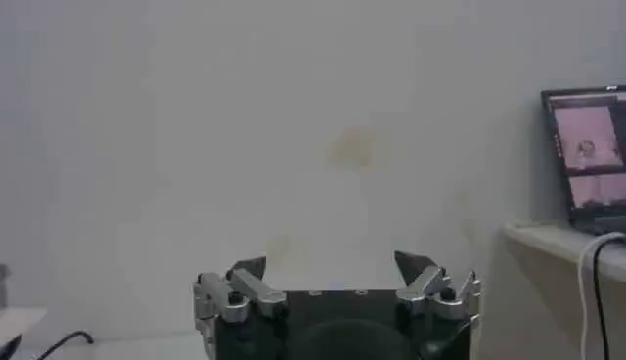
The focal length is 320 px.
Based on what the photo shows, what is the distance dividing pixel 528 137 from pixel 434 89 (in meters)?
0.21

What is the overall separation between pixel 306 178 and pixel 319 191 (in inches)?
1.32

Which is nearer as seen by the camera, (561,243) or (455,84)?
(561,243)

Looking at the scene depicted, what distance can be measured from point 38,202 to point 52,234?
6.2 cm

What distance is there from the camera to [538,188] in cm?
62.9

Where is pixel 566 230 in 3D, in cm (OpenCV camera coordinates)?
(46.2, 8.4, 57.9)

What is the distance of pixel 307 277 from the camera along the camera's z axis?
607 mm

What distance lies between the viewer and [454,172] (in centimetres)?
61.2

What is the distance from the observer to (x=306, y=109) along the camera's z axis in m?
0.58

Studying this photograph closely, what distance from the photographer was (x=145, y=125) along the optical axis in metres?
0.56

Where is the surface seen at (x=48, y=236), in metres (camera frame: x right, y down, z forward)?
(-0.483, 0.093, 0.569)

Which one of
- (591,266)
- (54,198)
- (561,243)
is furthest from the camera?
(54,198)

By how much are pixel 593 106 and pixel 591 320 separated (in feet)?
1.32

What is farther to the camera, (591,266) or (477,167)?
(477,167)

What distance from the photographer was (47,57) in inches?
21.50

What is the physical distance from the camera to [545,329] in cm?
64.9

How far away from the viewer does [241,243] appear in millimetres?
593

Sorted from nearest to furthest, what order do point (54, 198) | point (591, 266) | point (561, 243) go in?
point (591, 266)
point (561, 243)
point (54, 198)

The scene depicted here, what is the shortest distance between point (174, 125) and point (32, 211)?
298 millimetres

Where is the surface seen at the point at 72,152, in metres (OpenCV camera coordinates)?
(-0.431, -0.058, 0.560)

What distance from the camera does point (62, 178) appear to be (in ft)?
1.85

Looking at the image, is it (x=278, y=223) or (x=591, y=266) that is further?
(x=278, y=223)

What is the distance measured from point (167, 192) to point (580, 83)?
825 millimetres
